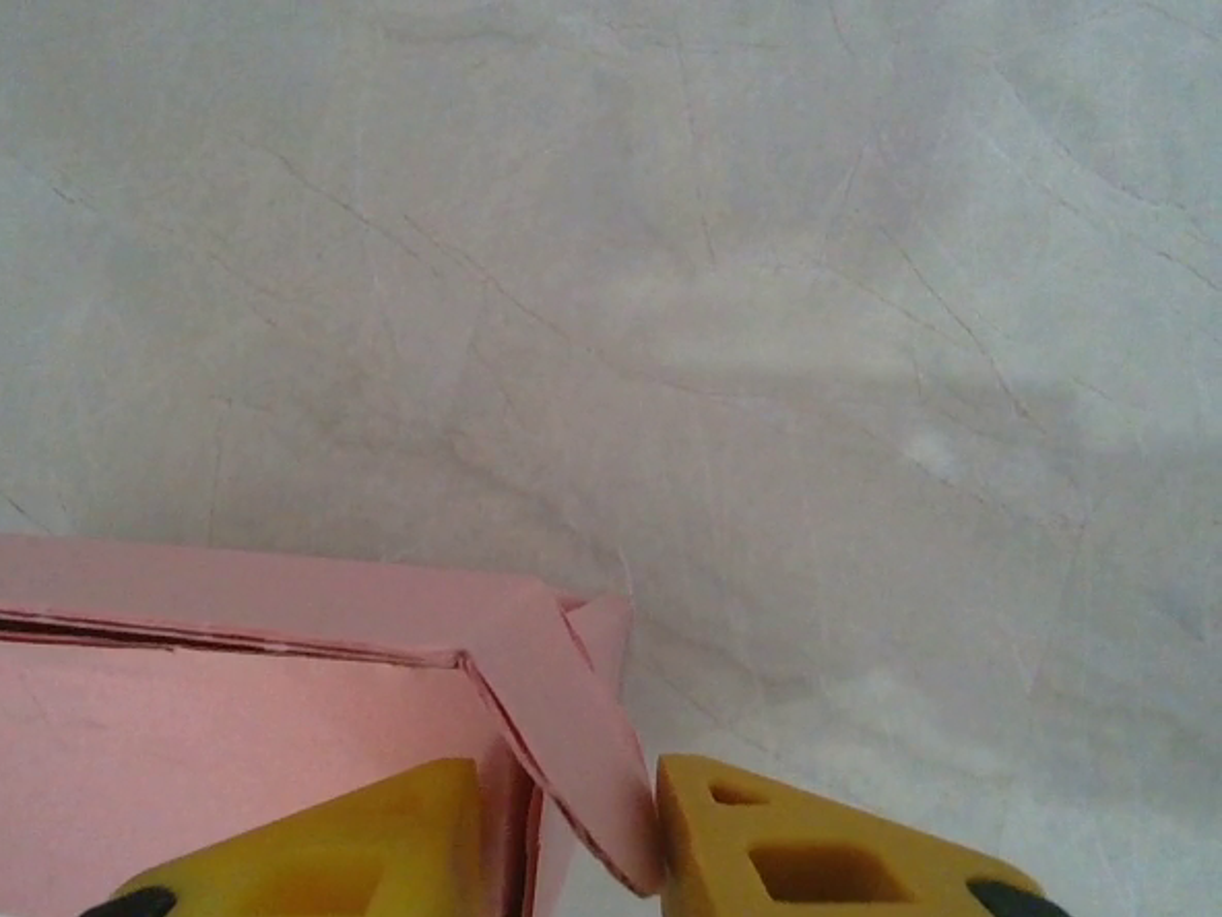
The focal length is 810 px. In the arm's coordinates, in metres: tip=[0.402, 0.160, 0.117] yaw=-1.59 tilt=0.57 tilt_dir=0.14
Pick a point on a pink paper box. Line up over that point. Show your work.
Pink paper box: at (118, 707)
Spot straight below the gripper: (564, 804)
Offset right in the picture ≈ -0.054 m
Offset up in the picture ≈ 0.011 m
Picture right, in the arm's axes = (cos(yaw), sin(yaw)) = (cos(-1.59), sin(-1.59)) = (-0.019, -1.000)
Picture up, in the arm's axes = (-sin(yaw), cos(yaw)) = (1.000, -0.019)
Move = offset right · picture right + offset up · picture up = -0.054 · (-0.019, -1.000) + 0.011 · (1.000, -0.019) = (0.012, 0.054) m
Target = tip + move = (0.402, 0.160) + (0.012, 0.054) = (0.414, 0.214) m
Distance to move = √(0.012² + 0.054²) = 0.055 m
Lined up already (within 0.02 m)? 0.055 ≥ 0.02, so no
